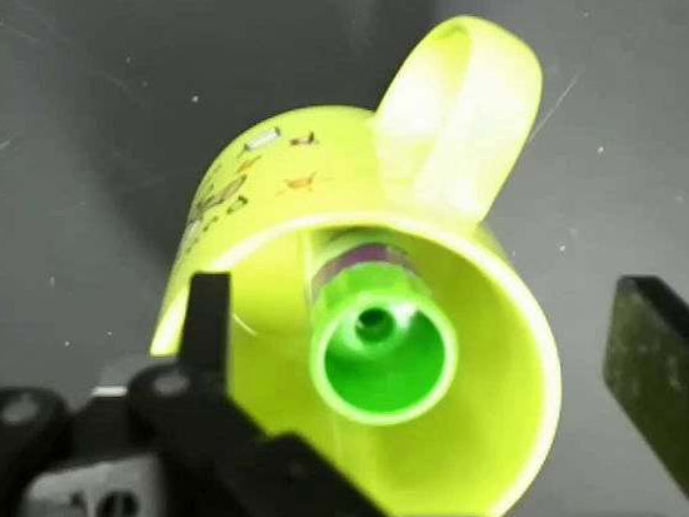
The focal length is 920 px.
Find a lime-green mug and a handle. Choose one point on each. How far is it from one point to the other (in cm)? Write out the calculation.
Lime-green mug: pixel (335, 173), depth ≈ 20.0 cm
Handle: pixel (458, 110), depth ≈ 18.7 cm
Difference across the image ≈ 2.7 cm
Depth difference = 20.0 - 18.7 = 1.3 cm
Straight-line distance = √(difference across the image² + depth difference²) = √(2.7² + 1.3²) = 3.0 cm
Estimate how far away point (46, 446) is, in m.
0.108
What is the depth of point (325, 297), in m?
0.187
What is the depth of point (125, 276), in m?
0.285
